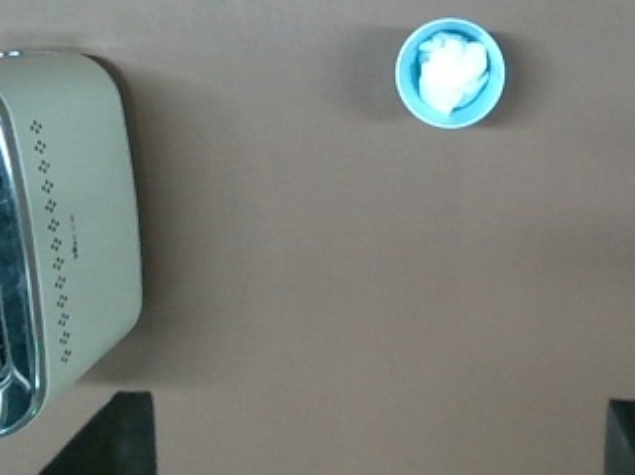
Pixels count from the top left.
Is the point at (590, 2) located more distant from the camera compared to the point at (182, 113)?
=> nope
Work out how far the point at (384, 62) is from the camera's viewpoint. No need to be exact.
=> around 24 inches
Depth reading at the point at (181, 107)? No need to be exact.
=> around 26 inches
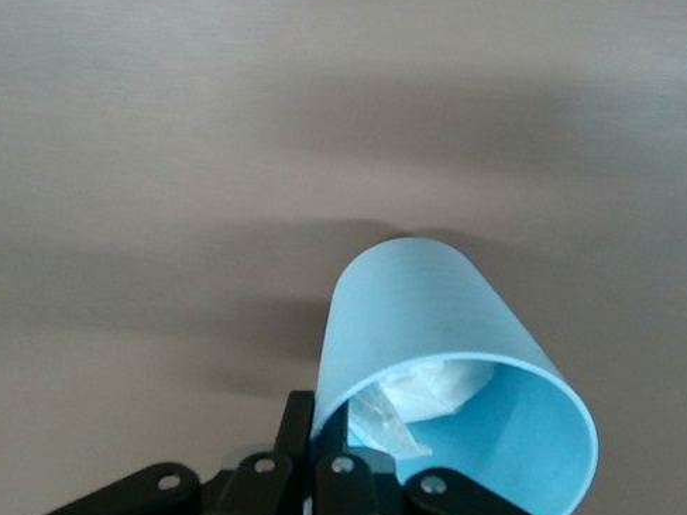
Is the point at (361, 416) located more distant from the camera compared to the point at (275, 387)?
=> nope
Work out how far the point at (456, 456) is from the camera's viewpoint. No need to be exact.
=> around 7 inches
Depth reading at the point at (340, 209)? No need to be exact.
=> around 9 inches
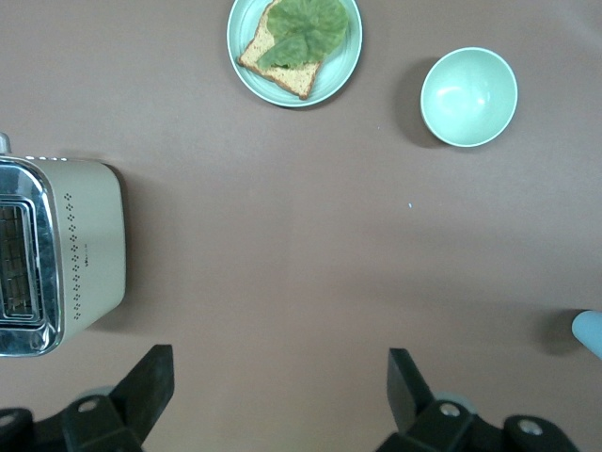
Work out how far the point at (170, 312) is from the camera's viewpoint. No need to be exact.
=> around 25 inches
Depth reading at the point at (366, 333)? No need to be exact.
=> around 25 inches
